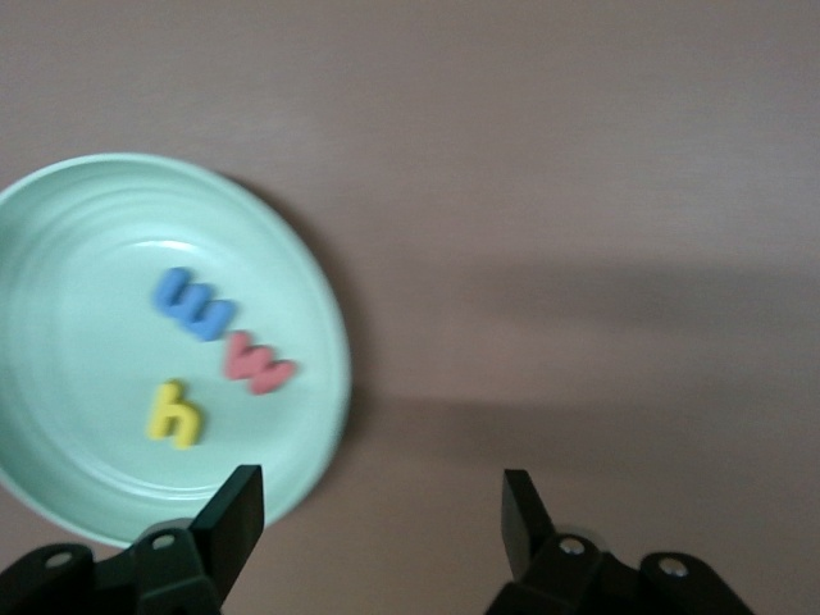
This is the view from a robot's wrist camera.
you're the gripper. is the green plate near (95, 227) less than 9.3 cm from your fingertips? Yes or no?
No.
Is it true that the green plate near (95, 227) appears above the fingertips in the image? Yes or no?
Yes.
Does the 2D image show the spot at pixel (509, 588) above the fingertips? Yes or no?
No.
